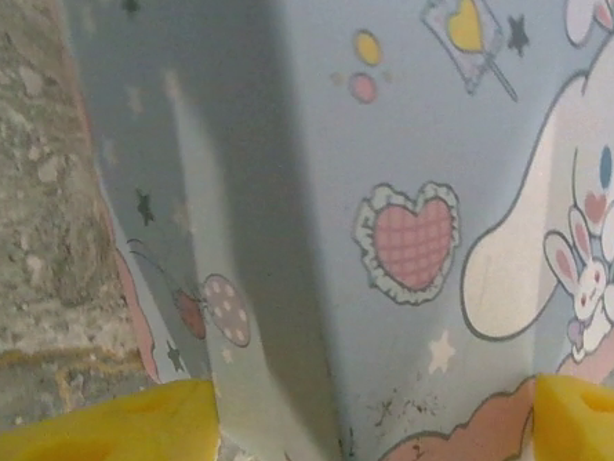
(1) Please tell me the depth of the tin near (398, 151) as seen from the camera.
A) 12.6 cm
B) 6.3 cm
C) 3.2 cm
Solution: B
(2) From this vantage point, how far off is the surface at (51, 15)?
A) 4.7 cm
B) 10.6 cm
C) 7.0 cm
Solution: B
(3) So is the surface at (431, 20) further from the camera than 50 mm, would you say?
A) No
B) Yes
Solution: B
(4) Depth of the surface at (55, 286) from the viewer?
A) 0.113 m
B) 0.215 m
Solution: A
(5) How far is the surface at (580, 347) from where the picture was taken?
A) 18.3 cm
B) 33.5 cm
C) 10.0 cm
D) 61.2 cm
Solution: C
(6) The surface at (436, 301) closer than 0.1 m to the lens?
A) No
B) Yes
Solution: B
